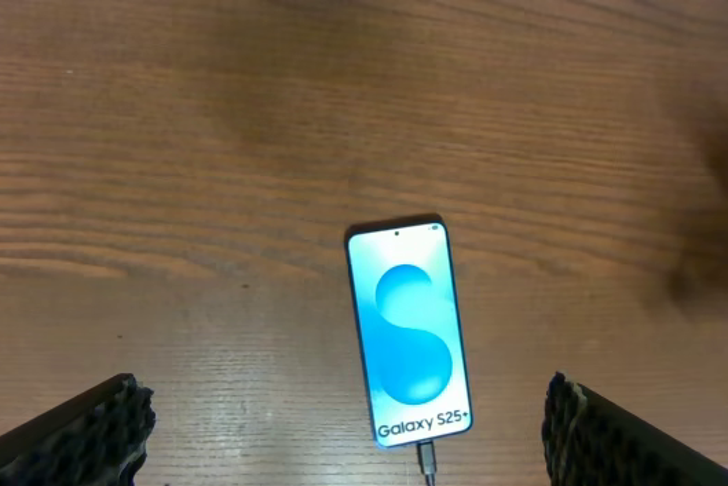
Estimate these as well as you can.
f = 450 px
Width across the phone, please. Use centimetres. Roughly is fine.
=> 7
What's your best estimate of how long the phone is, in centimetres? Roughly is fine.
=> 16
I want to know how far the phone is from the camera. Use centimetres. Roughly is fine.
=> 32
